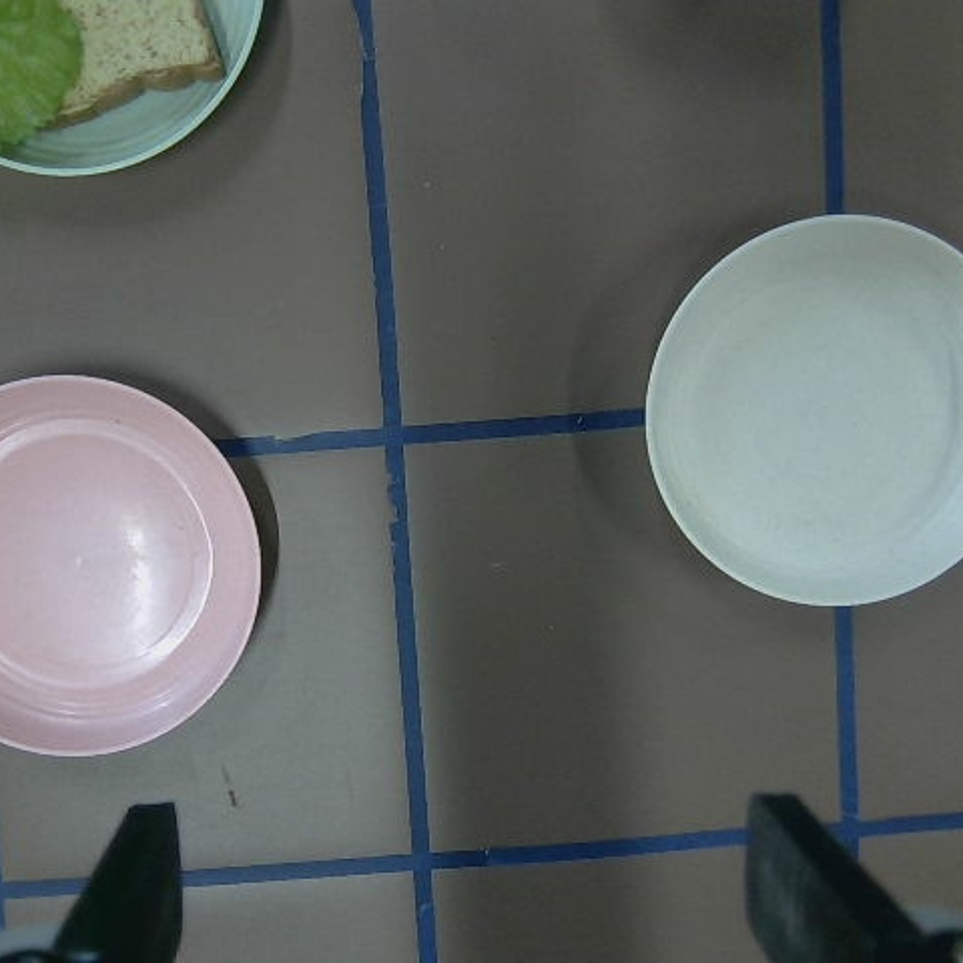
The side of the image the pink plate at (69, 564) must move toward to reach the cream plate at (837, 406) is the right.
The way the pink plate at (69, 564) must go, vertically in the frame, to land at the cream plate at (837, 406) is up.
